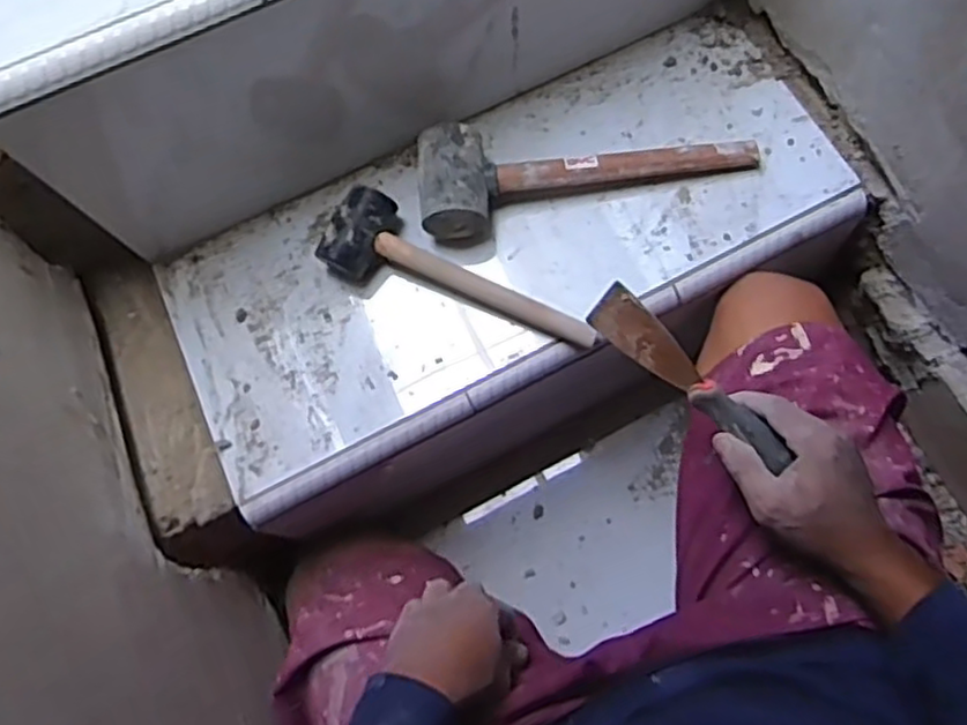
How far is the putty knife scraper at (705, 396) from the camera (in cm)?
57.0
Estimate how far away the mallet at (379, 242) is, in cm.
68.6
